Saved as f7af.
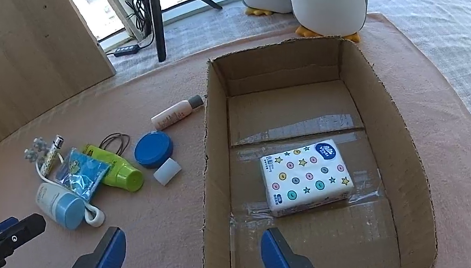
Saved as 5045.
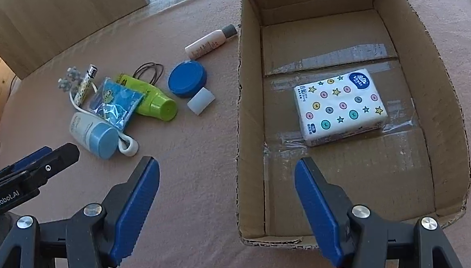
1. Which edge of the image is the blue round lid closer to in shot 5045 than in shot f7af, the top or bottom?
top
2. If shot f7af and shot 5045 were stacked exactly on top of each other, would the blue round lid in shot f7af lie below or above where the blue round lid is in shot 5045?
below
